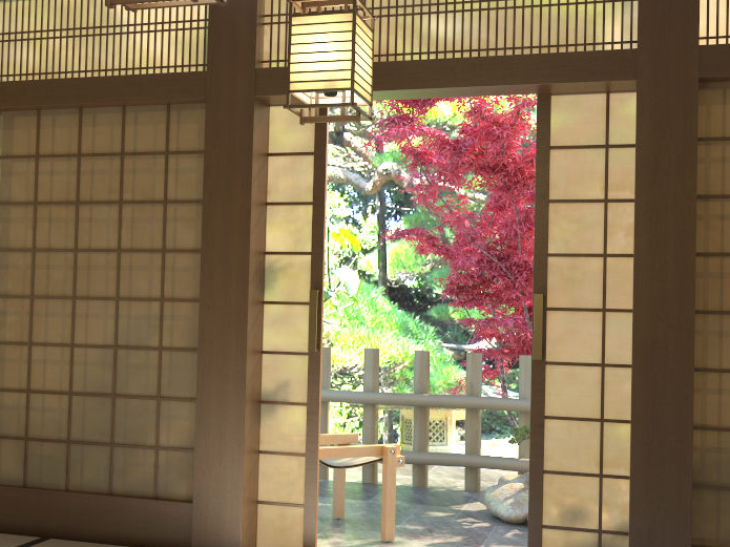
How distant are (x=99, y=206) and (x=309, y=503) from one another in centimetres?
187

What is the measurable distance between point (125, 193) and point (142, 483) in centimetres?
149

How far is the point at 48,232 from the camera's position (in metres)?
4.93

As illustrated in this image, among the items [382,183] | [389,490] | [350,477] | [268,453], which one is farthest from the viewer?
[382,183]

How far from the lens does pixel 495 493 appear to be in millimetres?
6058

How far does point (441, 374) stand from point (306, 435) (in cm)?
607

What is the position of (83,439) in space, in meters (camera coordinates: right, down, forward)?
(-1.46, 0.86, 4.81)

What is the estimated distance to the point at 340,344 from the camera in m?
10.6

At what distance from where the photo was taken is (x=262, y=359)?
4681 millimetres

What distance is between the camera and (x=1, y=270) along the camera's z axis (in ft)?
16.4

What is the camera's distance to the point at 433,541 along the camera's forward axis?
5304 millimetres

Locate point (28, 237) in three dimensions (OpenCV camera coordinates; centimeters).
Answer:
(-179, -19, 496)

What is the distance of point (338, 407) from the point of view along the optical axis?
10534 mm

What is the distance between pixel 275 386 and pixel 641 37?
237 cm

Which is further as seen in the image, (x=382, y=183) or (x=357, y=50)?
(x=382, y=183)

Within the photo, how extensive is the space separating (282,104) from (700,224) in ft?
6.85

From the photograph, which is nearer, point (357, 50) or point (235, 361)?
point (357, 50)

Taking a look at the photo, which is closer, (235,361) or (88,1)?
(235,361)

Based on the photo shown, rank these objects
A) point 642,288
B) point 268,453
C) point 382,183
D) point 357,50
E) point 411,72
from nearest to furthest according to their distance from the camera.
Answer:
point 357,50 < point 642,288 < point 411,72 < point 268,453 < point 382,183

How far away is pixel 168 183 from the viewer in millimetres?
4753

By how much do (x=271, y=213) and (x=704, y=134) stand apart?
6.80ft

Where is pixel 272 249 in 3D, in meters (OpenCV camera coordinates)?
(-0.47, -0.12, 4.70)

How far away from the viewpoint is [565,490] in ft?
13.9
